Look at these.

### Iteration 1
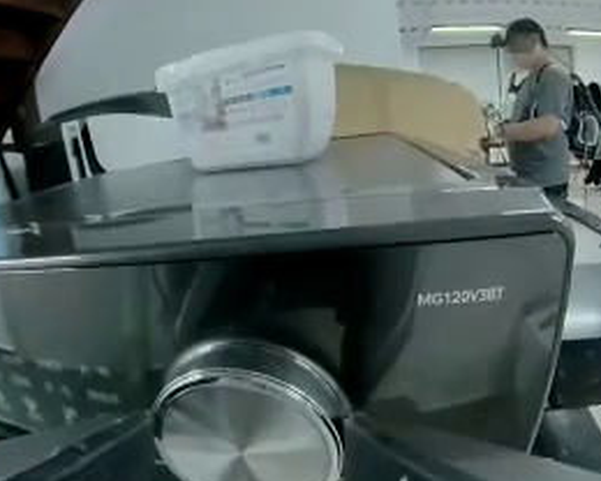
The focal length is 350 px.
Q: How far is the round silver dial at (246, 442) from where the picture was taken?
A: approximately 3.6 inches
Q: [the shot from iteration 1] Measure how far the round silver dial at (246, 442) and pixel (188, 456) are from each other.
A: approximately 0.8 inches

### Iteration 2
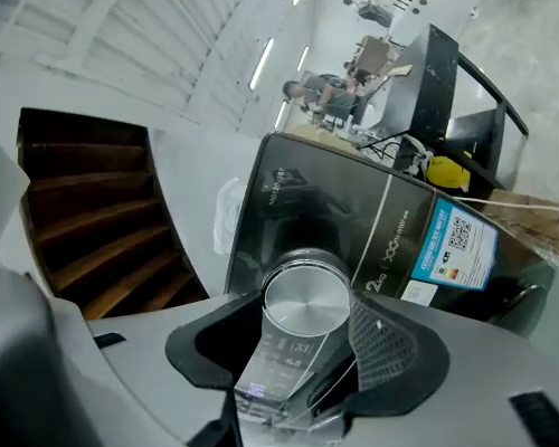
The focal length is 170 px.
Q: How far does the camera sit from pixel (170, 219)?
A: approximately 64.2 inches
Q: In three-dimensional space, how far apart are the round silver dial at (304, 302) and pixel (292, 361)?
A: approximately 3.7 inches
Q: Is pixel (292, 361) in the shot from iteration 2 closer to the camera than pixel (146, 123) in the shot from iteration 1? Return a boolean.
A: true

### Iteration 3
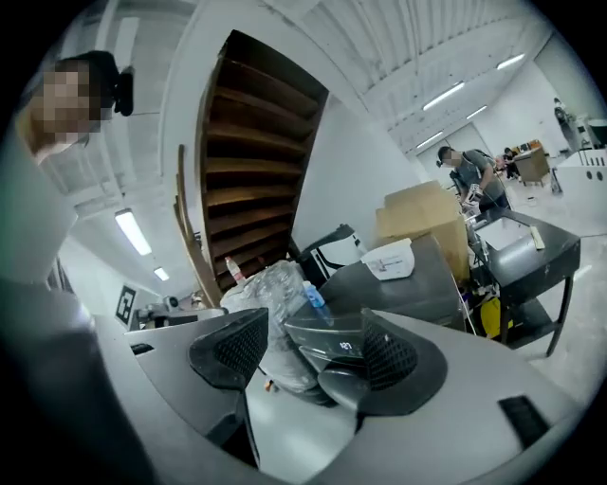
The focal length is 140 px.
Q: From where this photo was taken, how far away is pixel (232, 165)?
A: approximately 41.1 inches
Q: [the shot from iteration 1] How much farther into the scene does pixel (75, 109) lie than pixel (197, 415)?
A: approximately 36.6 inches
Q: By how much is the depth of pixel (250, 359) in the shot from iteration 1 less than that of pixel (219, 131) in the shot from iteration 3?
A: 27.5 inches
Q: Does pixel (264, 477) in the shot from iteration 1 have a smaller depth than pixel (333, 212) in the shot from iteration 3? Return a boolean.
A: true
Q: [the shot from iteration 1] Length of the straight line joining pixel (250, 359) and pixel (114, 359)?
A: approximately 1.9 inches
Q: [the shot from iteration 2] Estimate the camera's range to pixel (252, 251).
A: approximately 4.8 inches
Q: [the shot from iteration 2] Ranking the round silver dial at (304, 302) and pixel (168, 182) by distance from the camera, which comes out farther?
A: pixel (168, 182)
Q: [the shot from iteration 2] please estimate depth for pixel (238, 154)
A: approximately 63.9 inches
